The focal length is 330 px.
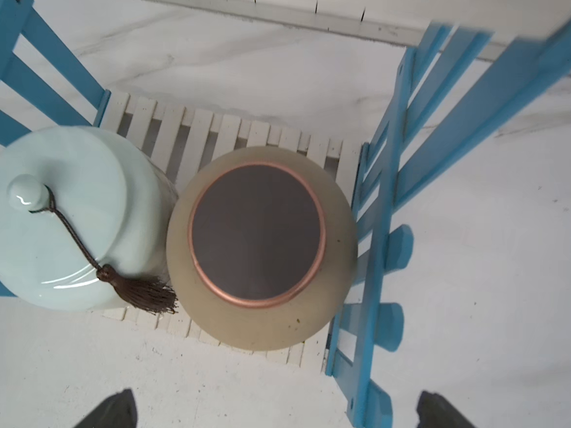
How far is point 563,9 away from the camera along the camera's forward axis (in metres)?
0.067

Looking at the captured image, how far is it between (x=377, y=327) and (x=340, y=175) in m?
0.195

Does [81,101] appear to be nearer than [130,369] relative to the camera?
No

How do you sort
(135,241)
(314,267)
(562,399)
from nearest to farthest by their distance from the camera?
1. (314,267)
2. (135,241)
3. (562,399)

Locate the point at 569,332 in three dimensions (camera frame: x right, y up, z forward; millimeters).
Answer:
(266, -105, 313)

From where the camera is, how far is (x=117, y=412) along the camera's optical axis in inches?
3.21

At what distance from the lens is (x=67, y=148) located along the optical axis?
8.20 inches

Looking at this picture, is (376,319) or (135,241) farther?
(135,241)

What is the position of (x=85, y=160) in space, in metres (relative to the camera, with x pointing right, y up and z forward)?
(-0.129, 0.032, 0.207)

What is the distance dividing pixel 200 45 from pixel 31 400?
383 mm

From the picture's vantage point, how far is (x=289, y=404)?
29.5 centimetres

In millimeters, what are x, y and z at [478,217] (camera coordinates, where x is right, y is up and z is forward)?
(194, -3, 338)

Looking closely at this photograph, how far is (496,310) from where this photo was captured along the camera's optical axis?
1.040 feet

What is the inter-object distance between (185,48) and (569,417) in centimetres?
51.6

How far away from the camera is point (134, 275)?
21.5 cm

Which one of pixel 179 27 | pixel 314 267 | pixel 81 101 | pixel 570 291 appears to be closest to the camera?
pixel 314 267

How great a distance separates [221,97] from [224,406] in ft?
0.967

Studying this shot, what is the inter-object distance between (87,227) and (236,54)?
26.4cm

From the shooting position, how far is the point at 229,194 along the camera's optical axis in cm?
17.5

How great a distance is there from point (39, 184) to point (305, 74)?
0.283 meters

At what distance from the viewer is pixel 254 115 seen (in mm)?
363

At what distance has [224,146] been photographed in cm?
34.0

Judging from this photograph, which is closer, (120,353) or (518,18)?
(518,18)
